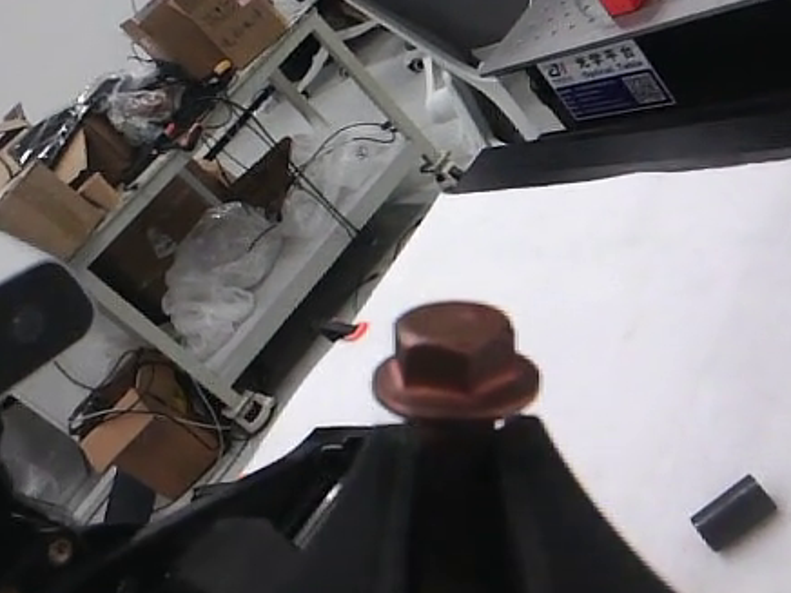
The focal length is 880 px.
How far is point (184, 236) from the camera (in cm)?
300.7
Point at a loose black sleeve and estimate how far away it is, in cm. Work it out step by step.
Pixel: (733, 510)
Edges: (702, 540), (766, 491)
Size in pixels = √((766 - 702)² + (540 - 491)²) = 81 px
Real size ≈ 3.5 cm
Distance from the camera = focal length × real size / size in pixels = 880 × 3.5 / 81 = 38.0 cm
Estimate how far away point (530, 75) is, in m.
0.833
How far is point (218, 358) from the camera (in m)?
2.722
